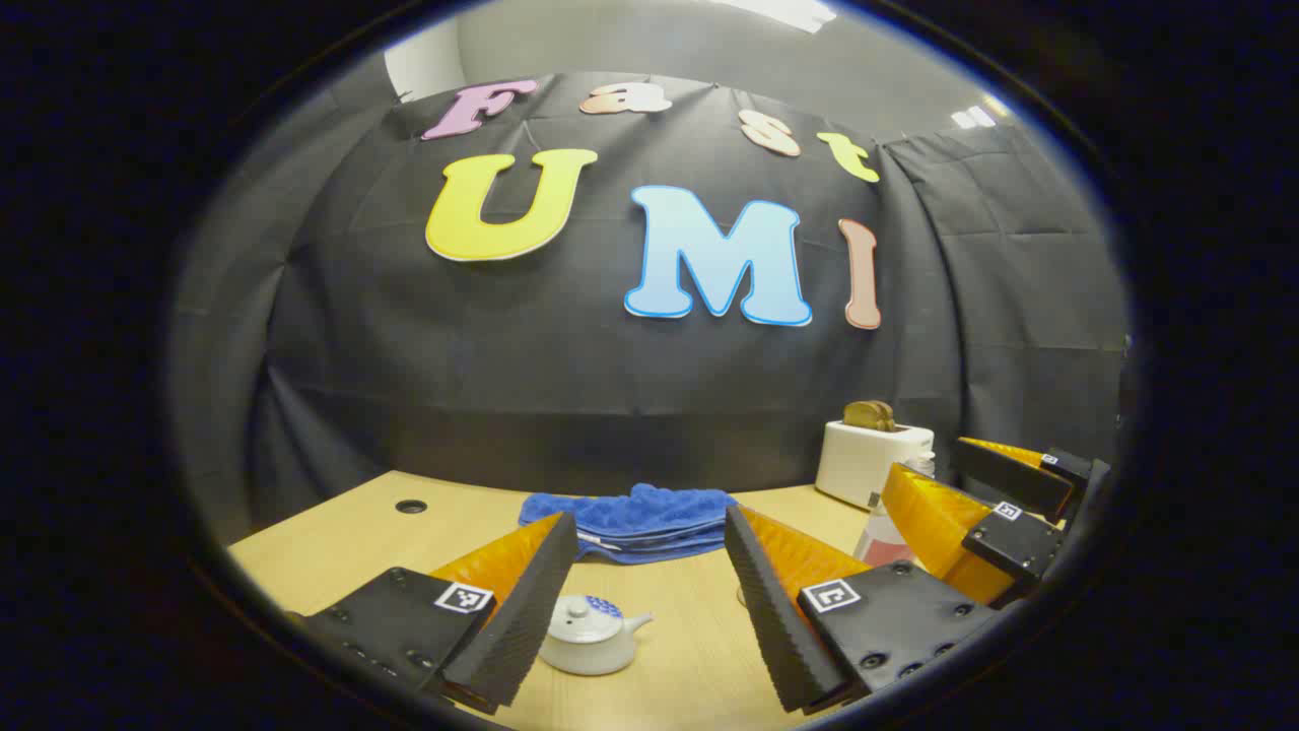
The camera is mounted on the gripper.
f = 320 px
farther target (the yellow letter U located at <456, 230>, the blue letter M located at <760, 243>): blue letter M
